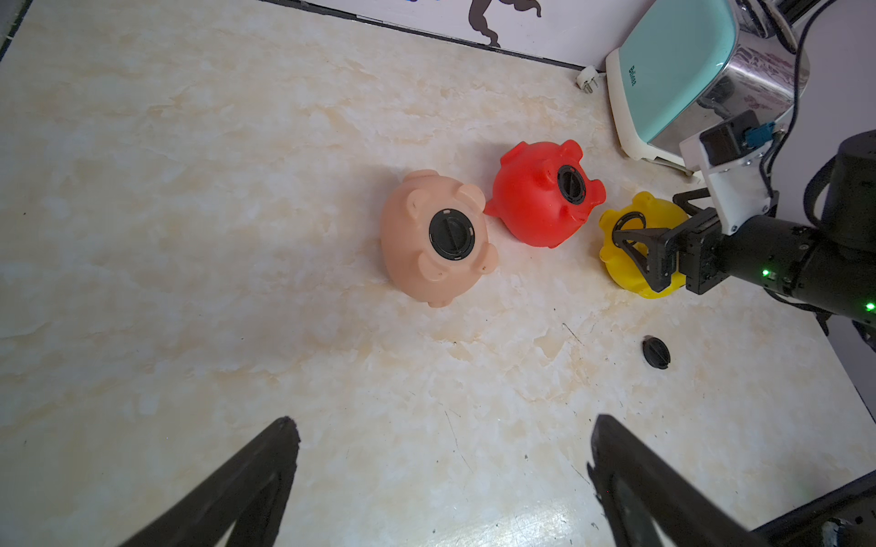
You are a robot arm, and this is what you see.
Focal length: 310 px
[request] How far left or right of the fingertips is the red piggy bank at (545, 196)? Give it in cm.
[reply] right 10.8
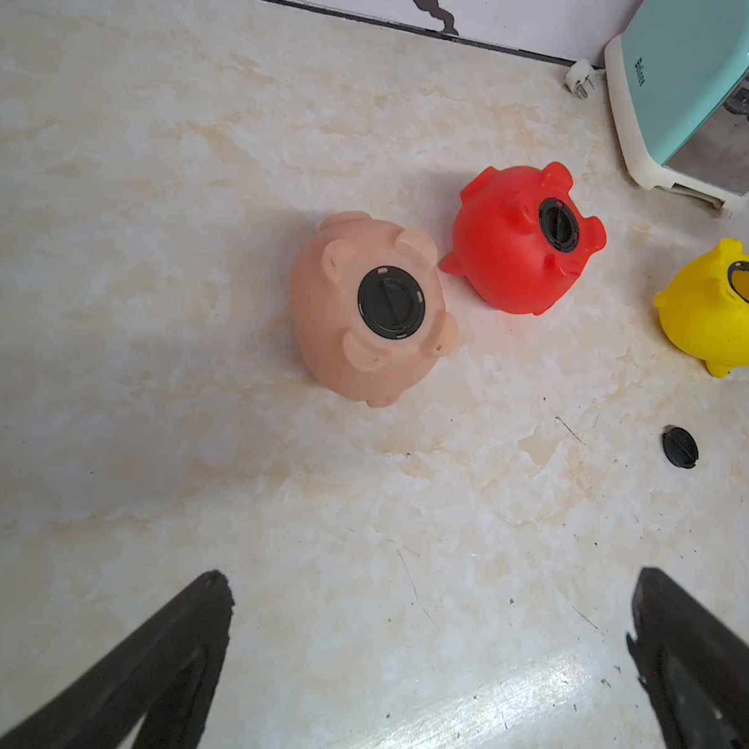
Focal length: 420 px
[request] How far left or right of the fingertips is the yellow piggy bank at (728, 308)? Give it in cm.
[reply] right 26.8
